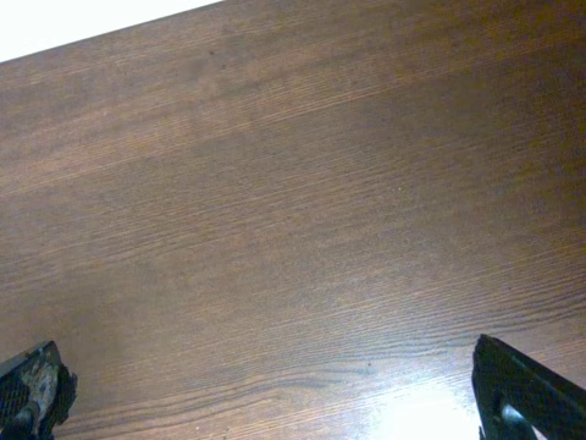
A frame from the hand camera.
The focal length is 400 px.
<question>At what distance from the camera does the point at column 62, row 337 appear (cm)? Leave out the unit.</question>
<answer>38.3</answer>
<question>If I'm looking through this camera, how far away is the point at column 390, row 104 (cm)? Leave out the unit.</question>
<answer>43.0</answer>
<question>What is the depth value of the point at column 548, row 333 (cm)? Leave out the unit.</question>
<answer>41.9</answer>
<question>Distance of the point at column 203, row 258 from the lens (cm)? Leave out the unit.</question>
<answer>40.1</answer>
<question>how far away is the point at column 563, row 191 from the camera in this shot
Measure in cm. Leave out the unit.</question>
<answer>43.4</answer>
<question>How far away does the point at column 210, row 312 sit from the point where this was shot (cm)? Leave out the unit.</question>
<answer>39.7</answer>
<question>Camera-to-point at column 512, row 225 range (cm)? Leave out the unit.</question>
<answer>42.7</answer>
